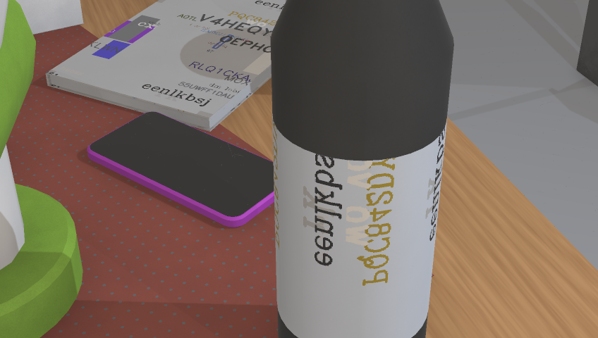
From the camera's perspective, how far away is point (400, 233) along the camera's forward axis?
1.321 ft

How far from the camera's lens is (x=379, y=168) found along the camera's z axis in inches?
14.92

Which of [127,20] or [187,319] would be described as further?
[127,20]

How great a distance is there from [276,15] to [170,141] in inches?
8.33

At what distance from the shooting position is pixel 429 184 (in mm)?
400

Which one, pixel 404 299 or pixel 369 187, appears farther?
pixel 404 299

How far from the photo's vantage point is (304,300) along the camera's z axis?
16.95 inches

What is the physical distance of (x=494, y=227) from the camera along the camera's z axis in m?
0.58

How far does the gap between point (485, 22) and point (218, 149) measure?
7.955 feet

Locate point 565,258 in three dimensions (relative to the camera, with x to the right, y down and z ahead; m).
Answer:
(0.160, 0.054, 0.558)

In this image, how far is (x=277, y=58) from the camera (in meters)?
0.38

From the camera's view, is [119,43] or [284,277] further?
[119,43]

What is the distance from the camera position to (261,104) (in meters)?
0.71

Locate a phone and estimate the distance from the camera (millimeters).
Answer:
(189, 167), 625 millimeters

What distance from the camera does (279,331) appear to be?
0.47 meters

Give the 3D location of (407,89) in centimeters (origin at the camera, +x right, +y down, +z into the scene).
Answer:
(4.2, -3.1, 36.2)

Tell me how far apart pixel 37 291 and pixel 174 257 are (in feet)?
0.32

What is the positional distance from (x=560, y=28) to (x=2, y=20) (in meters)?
2.67
